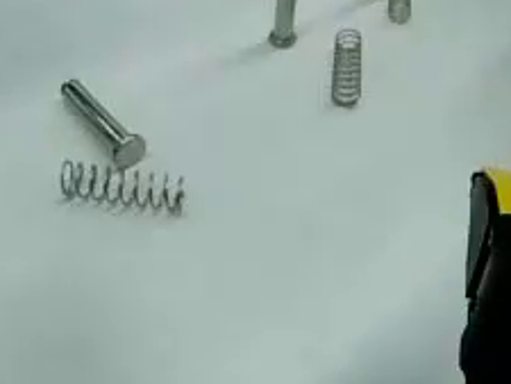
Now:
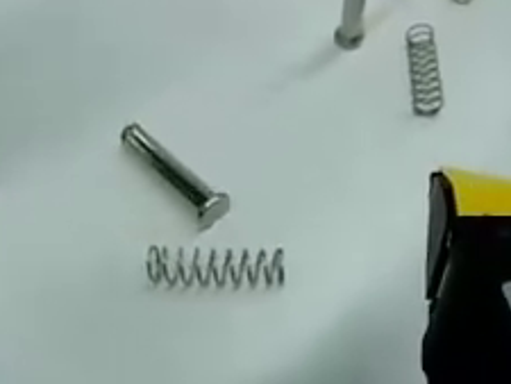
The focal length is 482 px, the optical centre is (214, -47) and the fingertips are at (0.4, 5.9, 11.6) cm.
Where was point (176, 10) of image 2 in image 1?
[132, 9]
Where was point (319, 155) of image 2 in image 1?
[236, 126]
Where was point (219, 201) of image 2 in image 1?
[133, 140]
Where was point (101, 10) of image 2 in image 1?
[67, 5]
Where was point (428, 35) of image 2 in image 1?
[355, 39]
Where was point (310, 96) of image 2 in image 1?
[238, 81]
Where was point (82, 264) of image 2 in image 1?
[5, 183]
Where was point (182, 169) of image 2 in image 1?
[106, 113]
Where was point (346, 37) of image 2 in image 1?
[279, 38]
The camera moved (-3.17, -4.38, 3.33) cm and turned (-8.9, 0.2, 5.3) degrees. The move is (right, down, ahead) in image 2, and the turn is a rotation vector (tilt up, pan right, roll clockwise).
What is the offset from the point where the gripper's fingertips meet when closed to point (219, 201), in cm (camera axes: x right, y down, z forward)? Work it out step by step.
Same point in image 1: (133, 140)
Lens distortion: too large to triangulate
Estimated depth ≈ 17.8 cm
Right of the camera ≈ 0.2 cm
Down from the camera ≈ 10.1 cm
Offset = (right, down, depth) - fingertips = (0.2, 10.1, 17.8) - (0.4, 5.9, 11.6) = (-0.2, 4.2, 6.2) cm
Between the fingers? no
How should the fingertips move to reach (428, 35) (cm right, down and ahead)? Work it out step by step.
Same point in image 1: (355, 39)
Lens distortion: noticeable, but triangulation still works here
Corrected for the turn = (355, 39) rotated by (8.9, -0.2, -5.3) degrees = (355, -50)
Shift in y = -50 - 35 = -85 px
Pixels from centre = -50 - (-47) = -3 px
Depth = (focal length × move down - pixels from centre × move ahead) / shift = (482 × (-4.38) - (-3) × 3.33) / (-85) = (-2111.16 - (-9.99)) / (-85) = -2101.17 / (-85) = 24.7 cm
Right of the camera ≈ 11.9 cm
Down from the camera ≈ 4.6 cm
Offset = (right, down, depth) - fingertips = (11.9, 4.6, 24.7) - (0.4, 5.9, 11.6) = (11.5, -1.3, 13.1) cm
Between the fingers? no
